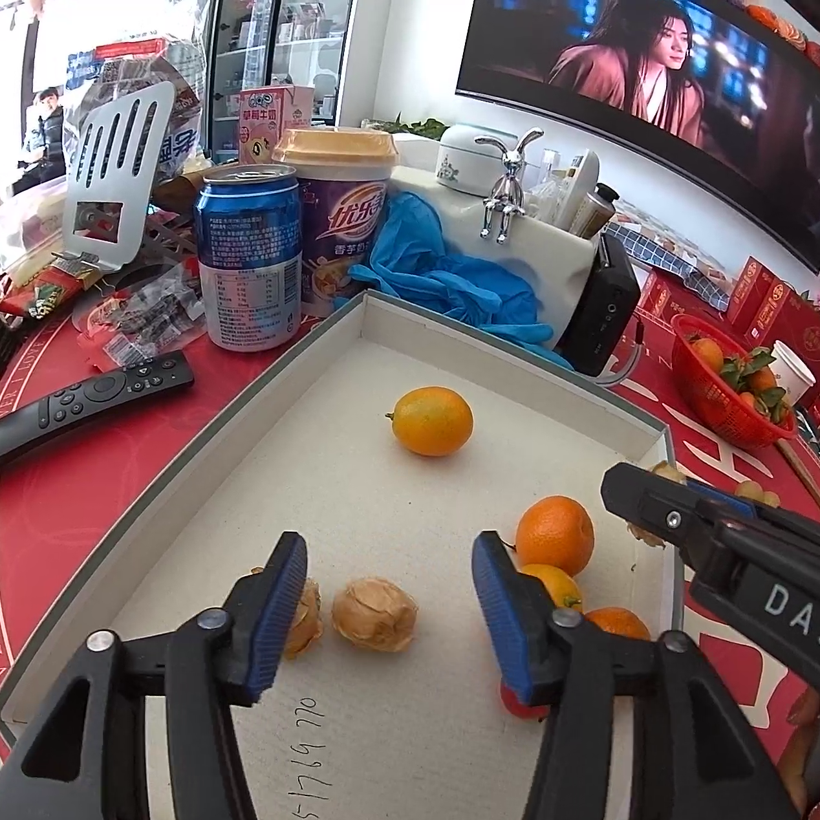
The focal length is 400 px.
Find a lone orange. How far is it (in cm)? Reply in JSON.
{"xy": [431, 420], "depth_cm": 17.5}
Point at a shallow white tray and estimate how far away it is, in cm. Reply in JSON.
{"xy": [295, 363], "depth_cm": 18.8}
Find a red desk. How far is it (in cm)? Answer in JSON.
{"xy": [75, 491], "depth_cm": 15.4}
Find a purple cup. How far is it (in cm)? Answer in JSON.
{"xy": [343, 220], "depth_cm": 21.6}
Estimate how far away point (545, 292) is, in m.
0.24
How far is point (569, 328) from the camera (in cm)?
26.0
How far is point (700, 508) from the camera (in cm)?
8.5
